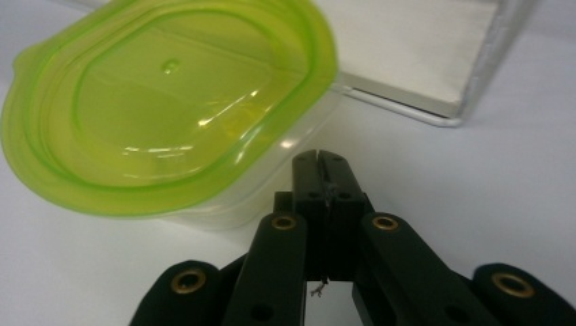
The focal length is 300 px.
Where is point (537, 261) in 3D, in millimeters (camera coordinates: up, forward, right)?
(-36, 107, 91)

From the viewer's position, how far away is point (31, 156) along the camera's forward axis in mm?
156

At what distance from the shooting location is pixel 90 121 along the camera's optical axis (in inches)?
6.43

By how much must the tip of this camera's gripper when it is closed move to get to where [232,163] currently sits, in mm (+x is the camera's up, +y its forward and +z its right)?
(6, 5, -30)

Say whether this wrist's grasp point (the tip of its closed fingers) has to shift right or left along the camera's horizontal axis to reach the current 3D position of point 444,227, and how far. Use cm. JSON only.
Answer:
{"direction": "right", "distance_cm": 5.4}

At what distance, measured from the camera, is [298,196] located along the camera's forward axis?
0.079 metres

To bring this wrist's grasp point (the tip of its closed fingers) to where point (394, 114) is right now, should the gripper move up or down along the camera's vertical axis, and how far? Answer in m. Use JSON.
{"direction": "up", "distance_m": 0.031}

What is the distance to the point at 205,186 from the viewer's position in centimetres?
11.4

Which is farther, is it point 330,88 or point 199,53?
point 199,53

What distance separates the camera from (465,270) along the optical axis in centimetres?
10.8

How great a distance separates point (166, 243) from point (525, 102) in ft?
0.594

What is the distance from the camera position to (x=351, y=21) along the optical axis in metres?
0.168

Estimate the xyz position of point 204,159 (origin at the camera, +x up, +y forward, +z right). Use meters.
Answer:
(0.001, 0.126, -0.036)

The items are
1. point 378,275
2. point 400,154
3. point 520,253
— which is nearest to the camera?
point 378,275

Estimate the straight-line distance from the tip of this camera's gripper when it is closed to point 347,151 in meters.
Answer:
0.037

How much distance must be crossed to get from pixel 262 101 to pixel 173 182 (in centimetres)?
5.9

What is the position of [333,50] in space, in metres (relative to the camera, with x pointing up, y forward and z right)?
(0.059, 0.157, 0.024)

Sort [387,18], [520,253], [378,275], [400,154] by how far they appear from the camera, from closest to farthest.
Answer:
[378,275] < [520,253] < [400,154] < [387,18]

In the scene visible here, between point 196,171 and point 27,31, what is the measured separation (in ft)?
0.776

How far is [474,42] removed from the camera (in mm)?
145

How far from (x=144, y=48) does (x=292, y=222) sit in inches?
6.67

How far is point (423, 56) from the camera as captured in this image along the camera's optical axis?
146mm

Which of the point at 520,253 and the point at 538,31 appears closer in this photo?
the point at 520,253

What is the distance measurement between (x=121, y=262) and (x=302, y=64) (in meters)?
0.127

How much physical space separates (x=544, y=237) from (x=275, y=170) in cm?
10.5

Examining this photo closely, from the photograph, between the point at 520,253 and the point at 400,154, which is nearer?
the point at 520,253

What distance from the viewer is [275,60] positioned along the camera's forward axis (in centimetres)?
16.2
